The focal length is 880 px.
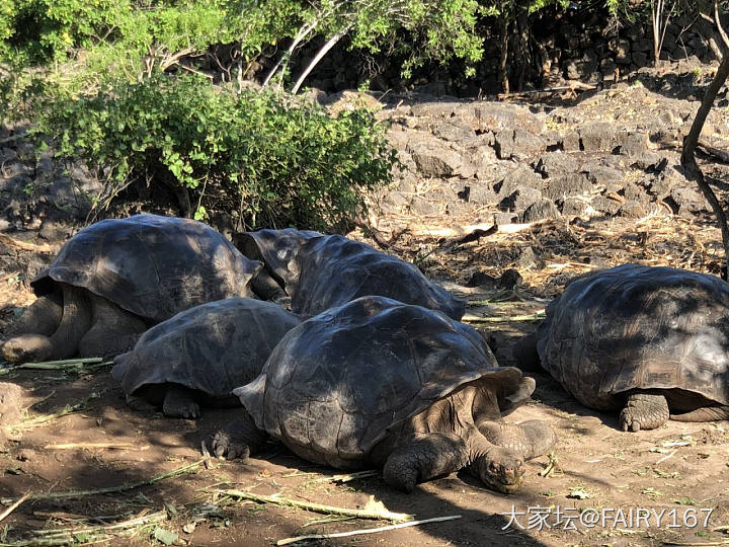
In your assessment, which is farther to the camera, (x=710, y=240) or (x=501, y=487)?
(x=710, y=240)

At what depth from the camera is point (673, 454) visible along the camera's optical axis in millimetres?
4195

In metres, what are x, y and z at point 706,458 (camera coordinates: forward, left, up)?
(4.13, -1.61, -0.87)

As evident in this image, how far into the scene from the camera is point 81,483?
3.84 metres

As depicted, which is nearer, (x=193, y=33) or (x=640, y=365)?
(x=640, y=365)

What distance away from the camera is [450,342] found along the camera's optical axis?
399 centimetres

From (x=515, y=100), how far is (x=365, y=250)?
1735cm

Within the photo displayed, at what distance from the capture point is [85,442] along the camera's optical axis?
4.41 m

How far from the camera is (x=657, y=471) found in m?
3.96

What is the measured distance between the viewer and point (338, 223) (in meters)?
10.2

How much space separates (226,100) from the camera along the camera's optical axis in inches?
361

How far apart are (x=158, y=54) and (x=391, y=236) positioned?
24.9ft

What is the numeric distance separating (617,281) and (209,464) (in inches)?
99.1

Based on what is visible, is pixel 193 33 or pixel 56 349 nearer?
pixel 56 349

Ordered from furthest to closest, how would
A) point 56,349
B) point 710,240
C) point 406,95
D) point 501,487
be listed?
point 406,95 > point 710,240 > point 56,349 > point 501,487

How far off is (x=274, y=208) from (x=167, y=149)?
161cm

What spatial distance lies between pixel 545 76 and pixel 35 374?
71.6 feet

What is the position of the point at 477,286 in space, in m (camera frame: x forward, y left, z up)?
(8.88, -1.14, -0.13)

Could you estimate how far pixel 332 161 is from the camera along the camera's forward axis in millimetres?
9523

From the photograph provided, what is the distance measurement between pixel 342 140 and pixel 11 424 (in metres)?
5.81

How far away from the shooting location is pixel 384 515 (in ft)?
11.3

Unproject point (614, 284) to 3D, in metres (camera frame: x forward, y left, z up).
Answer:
(5.01, -1.42, -0.06)

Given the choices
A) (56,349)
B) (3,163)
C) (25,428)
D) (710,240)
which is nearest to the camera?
(25,428)
